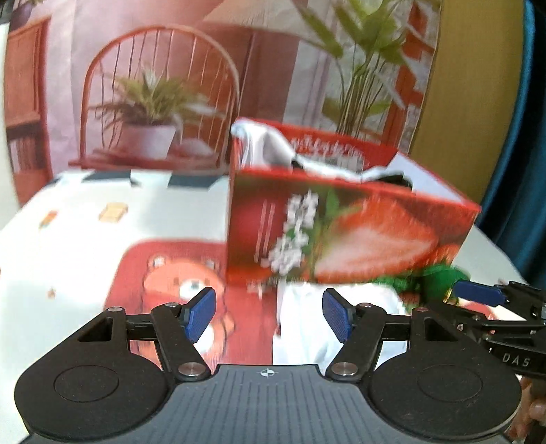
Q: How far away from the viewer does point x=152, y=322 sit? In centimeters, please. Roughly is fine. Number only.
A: 8
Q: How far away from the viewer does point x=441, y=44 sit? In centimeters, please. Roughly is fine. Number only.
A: 47
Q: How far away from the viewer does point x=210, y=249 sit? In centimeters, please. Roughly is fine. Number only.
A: 30
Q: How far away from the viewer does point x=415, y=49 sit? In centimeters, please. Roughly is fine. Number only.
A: 49
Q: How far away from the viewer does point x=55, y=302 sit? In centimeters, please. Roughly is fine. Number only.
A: 18
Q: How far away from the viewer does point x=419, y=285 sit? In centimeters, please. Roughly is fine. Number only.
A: 28
